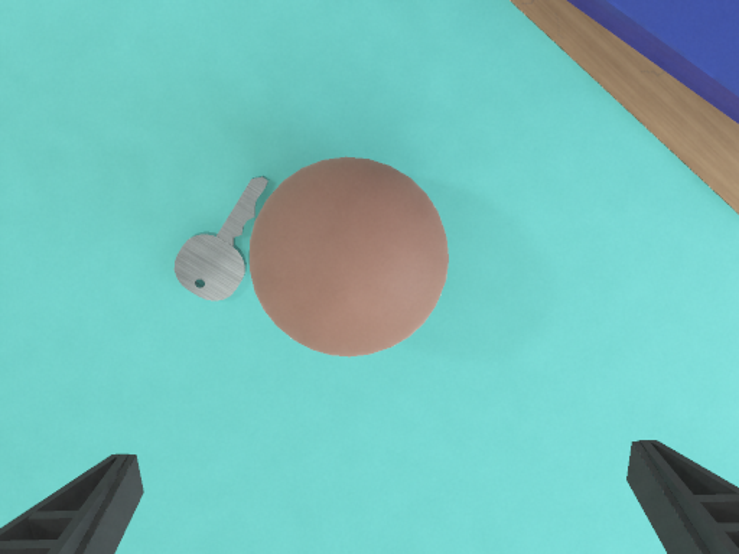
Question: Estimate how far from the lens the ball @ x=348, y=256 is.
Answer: 18.4 cm.

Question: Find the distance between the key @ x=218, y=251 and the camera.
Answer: 24.9 cm.

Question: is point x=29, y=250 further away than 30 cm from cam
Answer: Nope.

